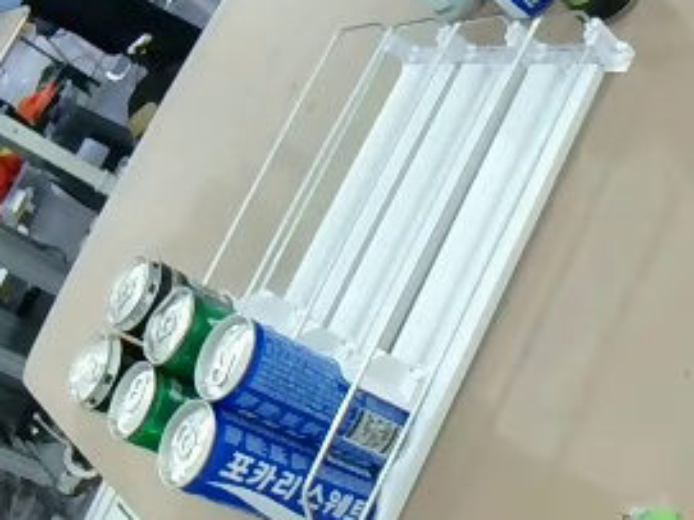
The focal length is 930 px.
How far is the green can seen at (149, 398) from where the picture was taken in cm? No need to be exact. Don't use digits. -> fifty-five centimetres
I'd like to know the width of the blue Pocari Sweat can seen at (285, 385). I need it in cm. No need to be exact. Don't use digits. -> five centimetres
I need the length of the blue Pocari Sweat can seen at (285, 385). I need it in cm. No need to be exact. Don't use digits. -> thirteen centimetres
